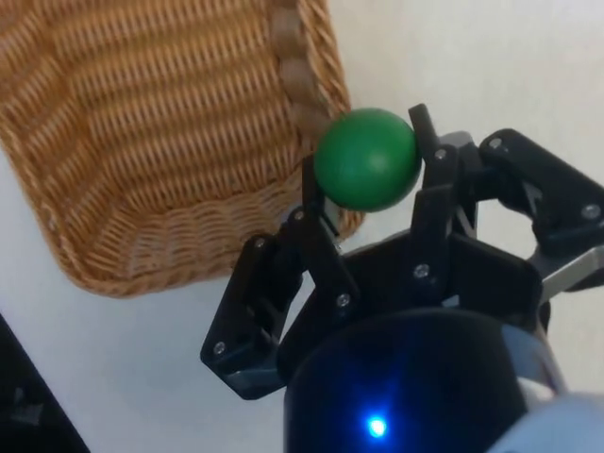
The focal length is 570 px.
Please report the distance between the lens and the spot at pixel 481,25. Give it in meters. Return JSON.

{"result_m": 0.342}

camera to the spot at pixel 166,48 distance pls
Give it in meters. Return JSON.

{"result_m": 0.337}

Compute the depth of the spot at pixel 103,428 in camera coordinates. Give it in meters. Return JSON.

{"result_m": 0.521}

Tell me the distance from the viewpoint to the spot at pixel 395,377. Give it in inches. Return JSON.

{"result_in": 4.4}

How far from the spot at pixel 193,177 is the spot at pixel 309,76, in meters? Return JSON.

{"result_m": 0.112}

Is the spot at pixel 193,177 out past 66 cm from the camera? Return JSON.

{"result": false}

